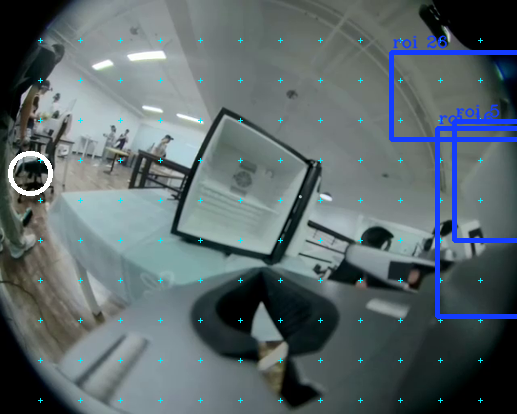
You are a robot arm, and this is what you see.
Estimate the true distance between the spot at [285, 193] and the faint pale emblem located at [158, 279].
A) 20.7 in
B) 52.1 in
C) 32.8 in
A)

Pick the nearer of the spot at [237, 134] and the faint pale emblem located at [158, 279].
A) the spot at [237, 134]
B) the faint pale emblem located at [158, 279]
B)

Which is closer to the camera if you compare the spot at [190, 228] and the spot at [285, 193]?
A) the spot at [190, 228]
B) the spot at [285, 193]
A)

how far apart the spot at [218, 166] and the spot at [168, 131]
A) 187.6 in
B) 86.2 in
A)

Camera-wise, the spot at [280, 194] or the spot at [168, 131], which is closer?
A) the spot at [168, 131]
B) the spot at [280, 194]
B)

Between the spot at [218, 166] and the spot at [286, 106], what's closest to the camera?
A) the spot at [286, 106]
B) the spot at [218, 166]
B)

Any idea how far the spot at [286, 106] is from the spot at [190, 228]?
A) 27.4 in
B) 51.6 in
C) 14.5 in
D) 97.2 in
D)

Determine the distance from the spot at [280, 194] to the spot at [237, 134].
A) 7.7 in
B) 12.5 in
B)

